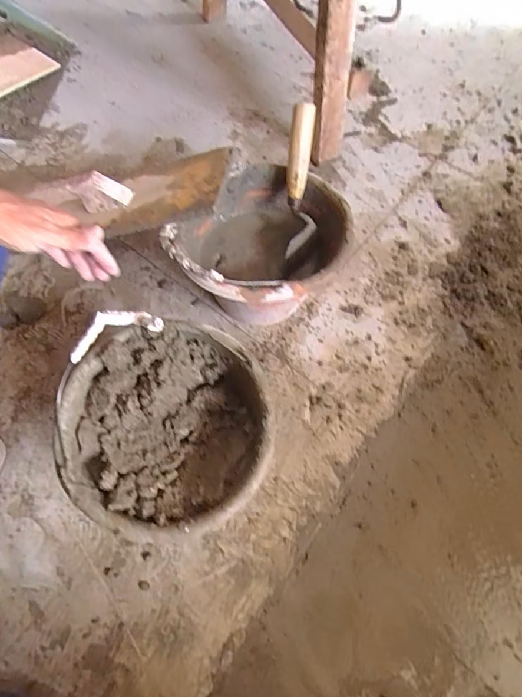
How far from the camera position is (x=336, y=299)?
745 mm

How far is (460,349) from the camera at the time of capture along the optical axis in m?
0.713

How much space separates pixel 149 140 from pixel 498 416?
0.860 m

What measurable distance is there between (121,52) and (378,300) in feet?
2.851

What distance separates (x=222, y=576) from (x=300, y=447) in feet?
0.671

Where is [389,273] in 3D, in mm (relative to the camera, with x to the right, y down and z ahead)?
(241, -142, 771)

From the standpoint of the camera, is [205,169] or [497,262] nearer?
[205,169]

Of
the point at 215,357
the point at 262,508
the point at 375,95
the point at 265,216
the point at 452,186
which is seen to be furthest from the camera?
the point at 375,95

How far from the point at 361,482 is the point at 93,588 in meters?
0.394

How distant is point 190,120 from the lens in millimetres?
893

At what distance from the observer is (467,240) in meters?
0.802

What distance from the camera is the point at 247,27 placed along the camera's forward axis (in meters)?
1.018

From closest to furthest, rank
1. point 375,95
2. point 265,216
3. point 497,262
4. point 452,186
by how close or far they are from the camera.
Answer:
point 265,216 → point 497,262 → point 452,186 → point 375,95

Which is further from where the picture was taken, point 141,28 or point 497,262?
point 141,28

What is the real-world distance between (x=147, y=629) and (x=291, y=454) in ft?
0.953

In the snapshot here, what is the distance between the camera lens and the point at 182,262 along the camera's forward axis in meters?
0.548

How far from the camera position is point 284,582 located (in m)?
0.556

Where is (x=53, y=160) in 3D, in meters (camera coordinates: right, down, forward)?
(-0.426, -0.385, 0.822)

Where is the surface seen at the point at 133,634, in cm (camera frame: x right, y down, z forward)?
(-16.1, 36.0, 52.7)

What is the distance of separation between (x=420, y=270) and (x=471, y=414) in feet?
0.905

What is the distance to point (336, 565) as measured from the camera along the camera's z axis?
56.9 centimetres

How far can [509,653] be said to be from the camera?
53.1 cm

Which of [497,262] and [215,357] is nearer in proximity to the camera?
[215,357]
